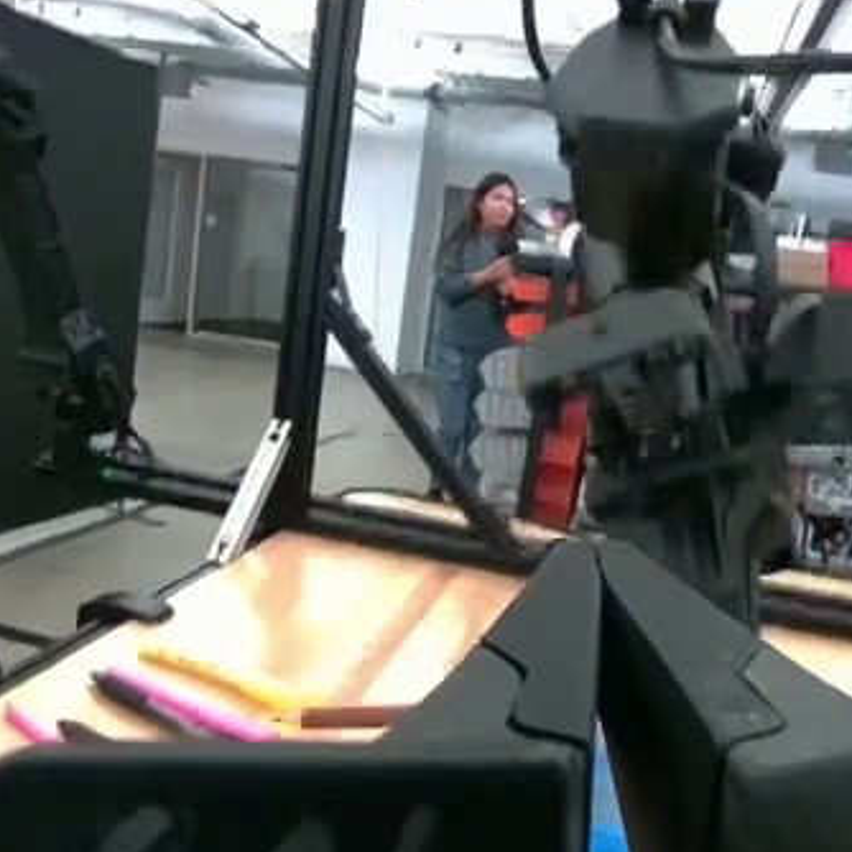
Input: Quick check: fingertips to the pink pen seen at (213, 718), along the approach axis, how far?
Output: 28.1 centimetres
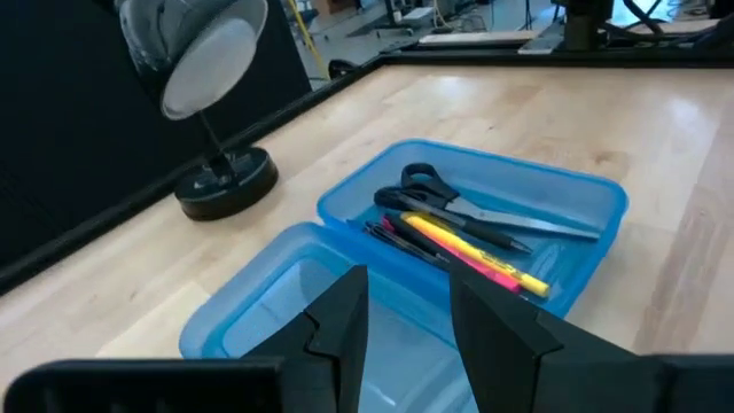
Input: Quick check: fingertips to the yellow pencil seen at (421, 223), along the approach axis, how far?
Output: 19.0 centimetres
